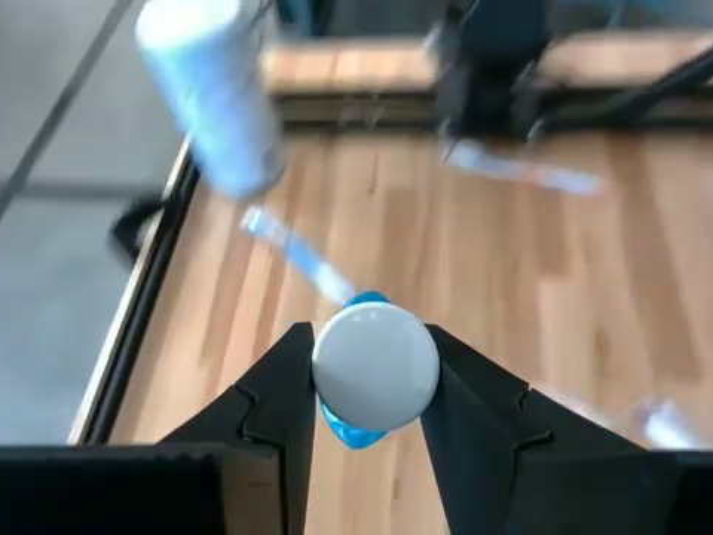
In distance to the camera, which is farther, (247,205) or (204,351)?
(247,205)

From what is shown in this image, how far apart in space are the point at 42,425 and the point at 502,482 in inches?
64.39

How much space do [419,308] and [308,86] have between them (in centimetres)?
37.8

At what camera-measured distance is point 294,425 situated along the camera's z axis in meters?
0.07

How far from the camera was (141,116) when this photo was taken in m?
2.00

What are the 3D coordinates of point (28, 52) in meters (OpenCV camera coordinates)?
(-1.679, -1.102, 2.341)

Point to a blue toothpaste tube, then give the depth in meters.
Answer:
[375, 364], 0.085 meters

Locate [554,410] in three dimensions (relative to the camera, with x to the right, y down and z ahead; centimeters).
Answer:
(2.8, 2.0, 7.0)

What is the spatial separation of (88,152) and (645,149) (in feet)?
6.54

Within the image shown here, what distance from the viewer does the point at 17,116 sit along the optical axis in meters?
2.08

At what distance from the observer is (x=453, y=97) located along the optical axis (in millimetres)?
597

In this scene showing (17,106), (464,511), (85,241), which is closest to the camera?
(464,511)

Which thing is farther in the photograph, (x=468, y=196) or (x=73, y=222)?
(x=73, y=222)

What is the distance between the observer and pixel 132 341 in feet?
1.62

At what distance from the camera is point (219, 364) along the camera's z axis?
0.49m

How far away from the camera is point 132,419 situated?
18.26 inches

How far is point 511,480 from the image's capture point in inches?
2.49

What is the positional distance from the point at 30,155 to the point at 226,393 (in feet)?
7.77
